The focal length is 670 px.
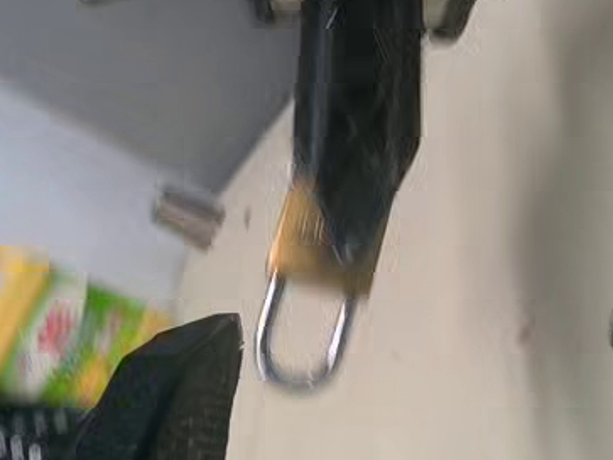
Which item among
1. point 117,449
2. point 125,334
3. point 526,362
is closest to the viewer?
point 117,449

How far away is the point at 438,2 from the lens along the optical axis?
0.167 meters

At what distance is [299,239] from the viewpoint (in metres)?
0.131

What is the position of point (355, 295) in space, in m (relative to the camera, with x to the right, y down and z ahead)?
(0.010, 0.013, 0.134)

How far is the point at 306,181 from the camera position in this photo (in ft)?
0.430

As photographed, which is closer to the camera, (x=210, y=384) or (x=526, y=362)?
(x=210, y=384)

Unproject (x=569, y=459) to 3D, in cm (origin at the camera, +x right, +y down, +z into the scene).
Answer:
(7.0, 6.1, 16.7)

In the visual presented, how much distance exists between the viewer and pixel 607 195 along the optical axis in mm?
200

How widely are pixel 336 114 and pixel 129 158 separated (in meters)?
0.799

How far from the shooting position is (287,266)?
13.1cm

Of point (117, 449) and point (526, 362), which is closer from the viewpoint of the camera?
point (117, 449)

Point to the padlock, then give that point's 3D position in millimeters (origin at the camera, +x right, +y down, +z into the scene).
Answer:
[316, 249], at (2, 4, 130)

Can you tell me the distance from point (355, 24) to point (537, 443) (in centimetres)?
12.6

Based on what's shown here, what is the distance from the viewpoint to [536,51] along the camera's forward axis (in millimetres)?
280

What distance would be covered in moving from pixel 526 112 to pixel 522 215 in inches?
2.08

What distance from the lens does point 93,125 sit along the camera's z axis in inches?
34.39

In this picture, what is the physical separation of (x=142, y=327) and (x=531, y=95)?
0.534m

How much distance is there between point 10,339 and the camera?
0.644 m
